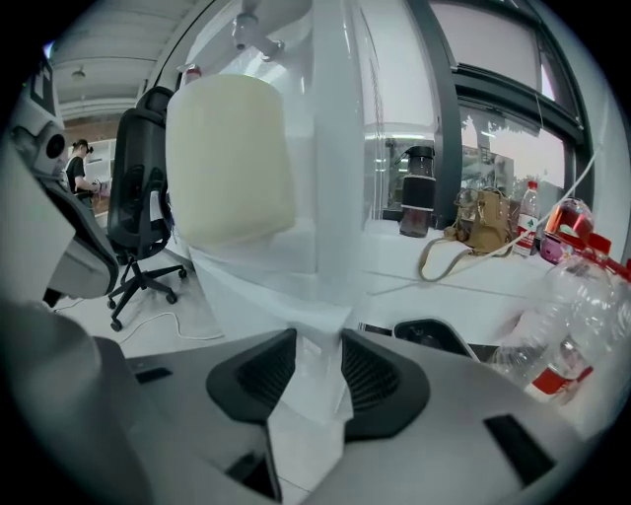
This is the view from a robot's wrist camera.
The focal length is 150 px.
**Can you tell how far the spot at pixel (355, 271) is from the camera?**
~106 mm

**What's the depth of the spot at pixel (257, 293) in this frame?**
~133 mm

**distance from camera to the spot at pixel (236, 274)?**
~151 mm

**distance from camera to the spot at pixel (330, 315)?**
~108 mm

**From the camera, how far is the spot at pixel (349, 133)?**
~75 mm

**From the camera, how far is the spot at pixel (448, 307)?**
~326 mm

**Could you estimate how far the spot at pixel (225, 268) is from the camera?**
~158 mm

